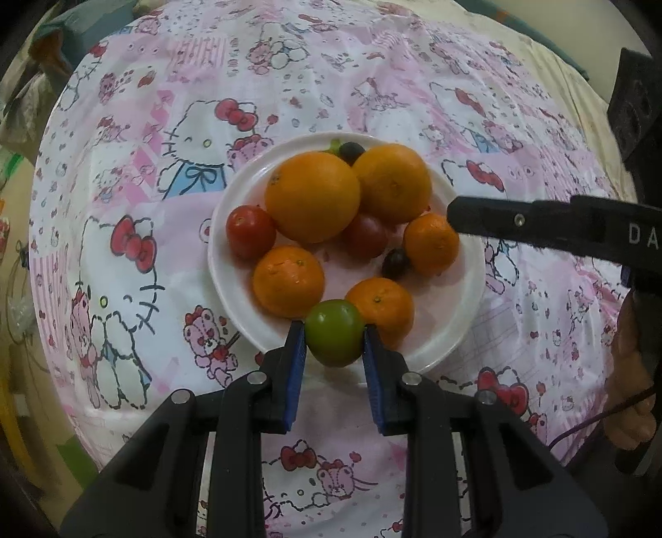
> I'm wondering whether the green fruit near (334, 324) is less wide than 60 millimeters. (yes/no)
yes
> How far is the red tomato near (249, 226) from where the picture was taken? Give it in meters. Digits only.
0.139
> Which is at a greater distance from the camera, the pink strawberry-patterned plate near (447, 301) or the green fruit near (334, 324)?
pink strawberry-patterned plate
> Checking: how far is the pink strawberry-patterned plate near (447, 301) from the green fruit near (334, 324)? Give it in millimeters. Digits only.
100
